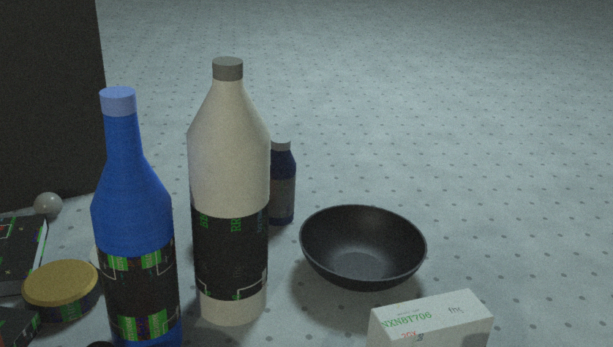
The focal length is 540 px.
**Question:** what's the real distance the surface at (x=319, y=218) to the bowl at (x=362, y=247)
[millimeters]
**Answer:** 77

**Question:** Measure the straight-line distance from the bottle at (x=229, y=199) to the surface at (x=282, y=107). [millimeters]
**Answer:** 716

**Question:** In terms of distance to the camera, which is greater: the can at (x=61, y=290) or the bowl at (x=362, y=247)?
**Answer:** bowl

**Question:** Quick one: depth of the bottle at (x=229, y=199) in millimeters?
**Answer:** 551

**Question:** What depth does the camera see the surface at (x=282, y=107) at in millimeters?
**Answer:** 1244

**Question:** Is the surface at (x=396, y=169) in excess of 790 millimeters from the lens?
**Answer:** Yes

